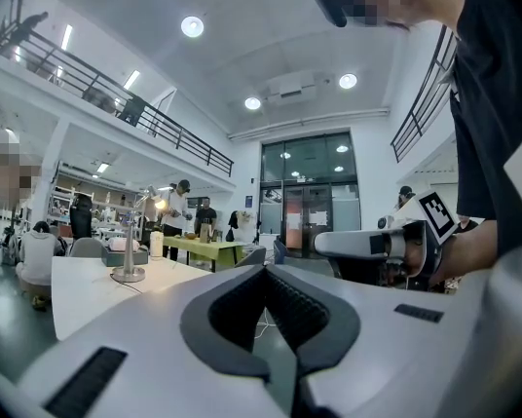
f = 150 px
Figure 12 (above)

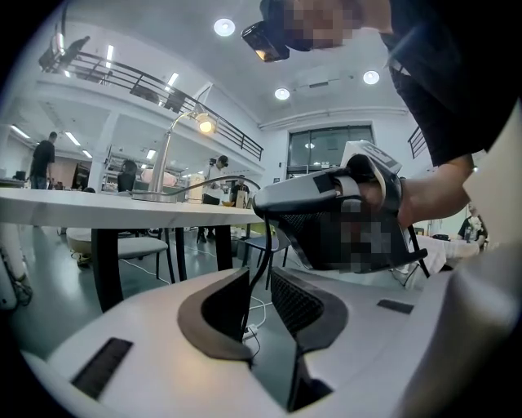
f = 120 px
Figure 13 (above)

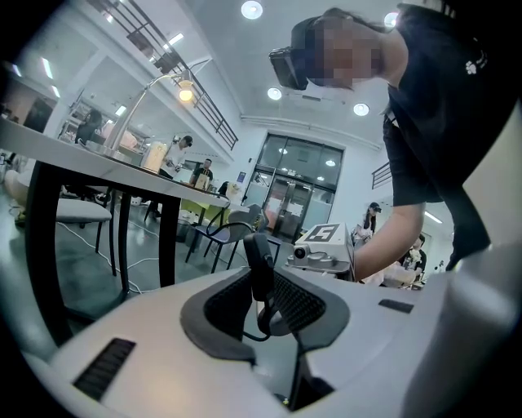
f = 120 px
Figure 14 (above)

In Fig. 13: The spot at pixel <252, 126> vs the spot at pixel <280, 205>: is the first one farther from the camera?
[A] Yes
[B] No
[A] Yes

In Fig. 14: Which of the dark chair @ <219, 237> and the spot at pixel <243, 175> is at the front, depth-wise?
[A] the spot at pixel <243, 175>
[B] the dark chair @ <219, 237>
[B] the dark chair @ <219, 237>

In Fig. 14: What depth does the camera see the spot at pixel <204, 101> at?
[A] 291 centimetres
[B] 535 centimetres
[A] 291 centimetres

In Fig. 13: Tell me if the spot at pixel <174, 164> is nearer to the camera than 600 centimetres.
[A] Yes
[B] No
[A] Yes

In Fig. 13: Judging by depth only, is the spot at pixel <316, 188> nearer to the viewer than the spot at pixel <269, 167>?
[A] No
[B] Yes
[B] Yes

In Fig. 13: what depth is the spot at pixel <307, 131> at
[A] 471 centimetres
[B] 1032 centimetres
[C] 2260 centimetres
[A] 471 centimetres

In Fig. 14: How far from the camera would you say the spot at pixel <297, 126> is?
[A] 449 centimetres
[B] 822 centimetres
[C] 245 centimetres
[A] 449 centimetres

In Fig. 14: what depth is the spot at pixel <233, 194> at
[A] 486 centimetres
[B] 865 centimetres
[A] 486 centimetres

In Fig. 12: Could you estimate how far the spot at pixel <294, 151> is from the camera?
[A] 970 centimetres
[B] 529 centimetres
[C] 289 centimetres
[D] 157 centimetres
[B] 529 centimetres

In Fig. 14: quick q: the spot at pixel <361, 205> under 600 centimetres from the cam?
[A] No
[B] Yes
[B] Yes

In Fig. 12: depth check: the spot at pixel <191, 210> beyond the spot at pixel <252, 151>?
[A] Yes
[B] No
[A] Yes

